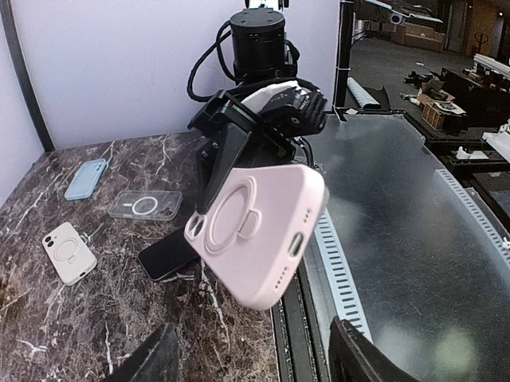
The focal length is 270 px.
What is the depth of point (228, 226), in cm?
17.6
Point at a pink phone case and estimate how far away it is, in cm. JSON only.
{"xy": [252, 236], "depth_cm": 14.1}
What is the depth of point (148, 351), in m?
0.067
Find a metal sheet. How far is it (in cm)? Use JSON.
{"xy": [429, 278], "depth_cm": 35.7}
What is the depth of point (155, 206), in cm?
52.1
